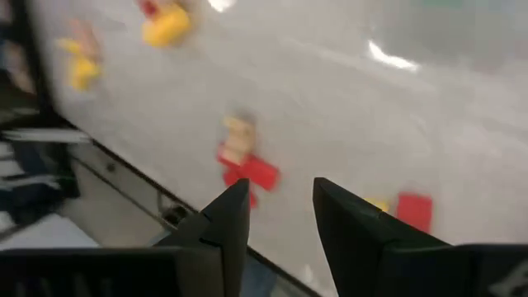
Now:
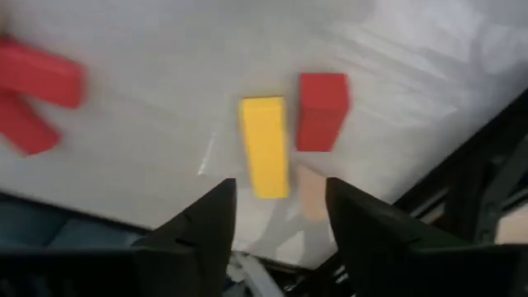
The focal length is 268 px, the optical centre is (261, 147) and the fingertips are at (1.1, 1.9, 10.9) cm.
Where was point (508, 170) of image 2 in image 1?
out of view
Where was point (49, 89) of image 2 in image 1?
[263, 180]
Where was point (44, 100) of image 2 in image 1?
[257, 184]
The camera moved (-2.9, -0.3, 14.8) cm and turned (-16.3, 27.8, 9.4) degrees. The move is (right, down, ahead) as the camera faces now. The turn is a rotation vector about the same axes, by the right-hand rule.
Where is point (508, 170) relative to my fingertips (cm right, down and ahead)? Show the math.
In image 1: out of view, so can't triangulate
Depth: about 18.0 cm
Right of the camera: about 16.8 cm
Down from the camera: about 1.6 cm
From the fingertips = (right, down, depth) - fingertips = (16.8, 1.6, 18.0) - (1.1, 1.9, 10.9) = (15.7, -0.3, 7.1) cm
Would closing now pinch that exact spot? no
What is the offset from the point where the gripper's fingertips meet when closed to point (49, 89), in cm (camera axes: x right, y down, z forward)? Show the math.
In image 1: (263, 180)
Lens distortion: small
With the camera's turn undone = (263, 180) rotated by (16.3, -27.8, -9.4) degrees = (121, 112)
Parallax in x = 121 - 49 = 72 px
Pixels from centre = 121 - 261 = -140 px
Depth = (focal length * move right - pixels from centre * move ahead) / parallax = (268 * (-2.9) - (-140) * 14.8) / 72 = (-777.2 - (-2072)) / 72 = 1294.8 / 72 = 18.0 cm
Right of the camera: about -14.5 cm
Down from the camera: about -3.9 cm
From the fingertips = (right, down, depth) - fingertips = (-14.5, -3.9, 18.0) - (1.1, 1.9, 10.9) = (-15.6, -5.8, 7.1) cm
Would closing now pinch that exact spot? no
